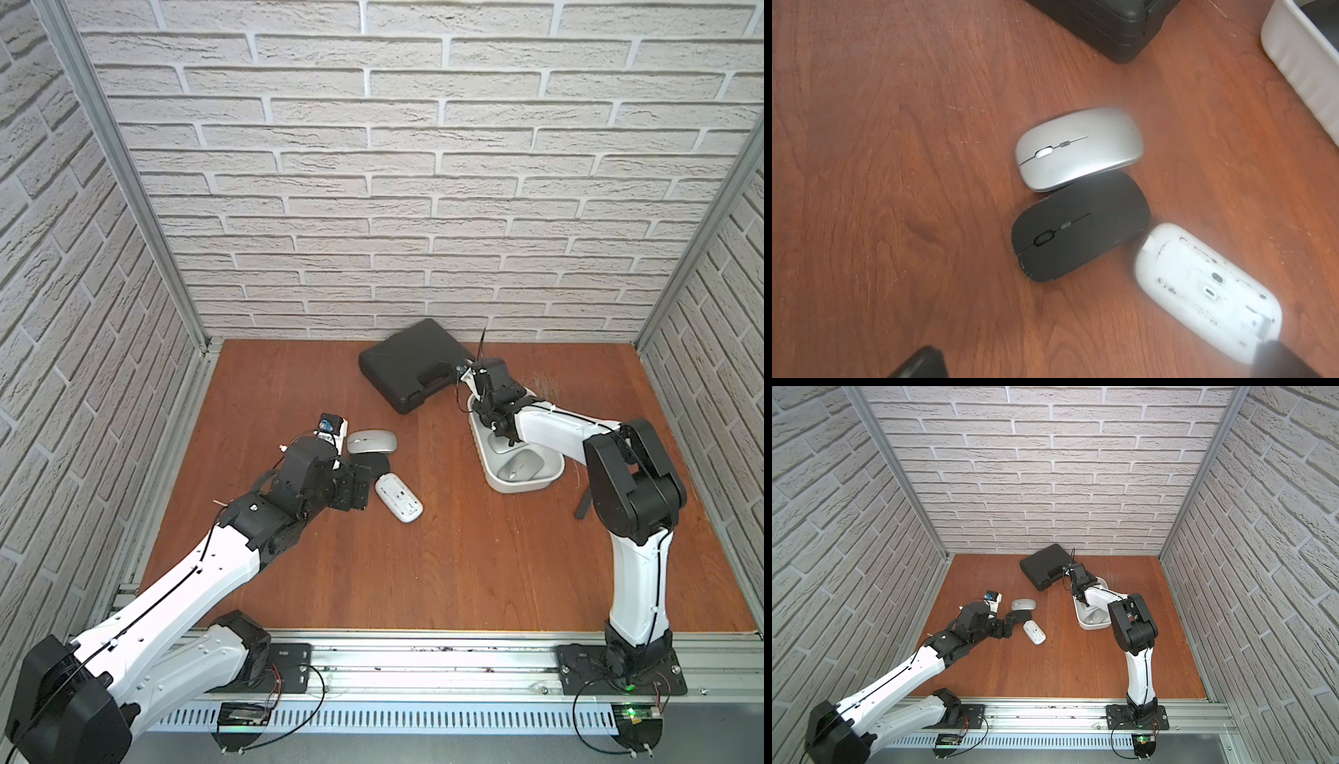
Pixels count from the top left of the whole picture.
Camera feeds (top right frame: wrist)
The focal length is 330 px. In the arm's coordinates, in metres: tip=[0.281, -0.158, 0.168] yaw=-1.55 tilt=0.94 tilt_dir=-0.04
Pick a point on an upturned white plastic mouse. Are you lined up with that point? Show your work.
Upturned white plastic mouse: pixel (1206, 293)
Where the gripper would land if lowered vertically: (1086, 347)
Gap right in the image ≈ 0.084 m
Gap up in the image ≈ 0.031 m
Image right, in the arm's axes = (cos(yaw), sin(yaw)) = (cos(-1.55), sin(-1.55)) = (0.021, -1.000)
Image up, in the arm's axes = (-sin(yaw), cos(yaw)) = (1.000, 0.021)
Move = gap right · image right + gap up · image up = 0.084 · (0.021, -1.000) + 0.031 · (1.000, 0.021) = (0.033, -0.083) m
Goal = tip + move = (0.281, -0.158) + (0.033, -0.083) = (0.314, -0.241) m
Length of the move = √(0.033² + (-0.083)²) = 0.089 m
Lined up (within 0.02 m)? 0.089 ≥ 0.02, so no
